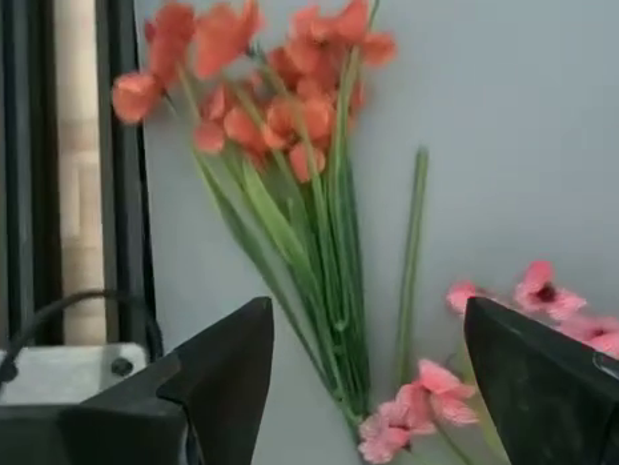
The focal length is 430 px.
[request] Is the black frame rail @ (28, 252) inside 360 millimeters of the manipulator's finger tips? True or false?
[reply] true
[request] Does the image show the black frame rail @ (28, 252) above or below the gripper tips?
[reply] above
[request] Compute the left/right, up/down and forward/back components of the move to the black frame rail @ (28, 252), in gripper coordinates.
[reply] left: 161 millimeters, down: 21 millimeters, forward: 102 millimeters
